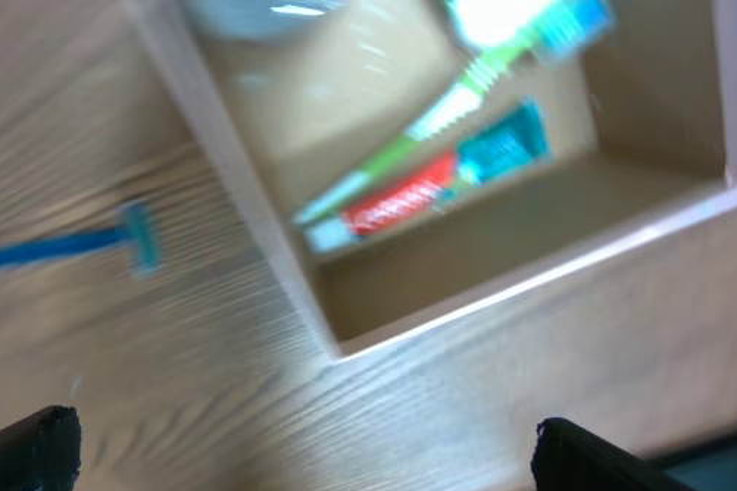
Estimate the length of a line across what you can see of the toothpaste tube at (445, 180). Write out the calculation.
Real size ≈ 14.7 cm
Opposite edges: (320, 254), (541, 125)
Apparent size = sqrt((541 - 320)^2 + (254 - 125)^2) = 256 px
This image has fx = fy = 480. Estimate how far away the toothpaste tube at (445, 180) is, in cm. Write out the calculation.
Depth = focal length * real size / apparent size = 480 * 14.7 / 256 = 27.6 cm
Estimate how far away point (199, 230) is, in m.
0.290
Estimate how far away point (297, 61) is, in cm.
25.3
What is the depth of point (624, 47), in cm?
22.7
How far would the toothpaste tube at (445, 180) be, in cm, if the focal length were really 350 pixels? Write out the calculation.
Depth = focal length * real size / apparent size = 350 * 14.7 / 256 = 20.1 cm
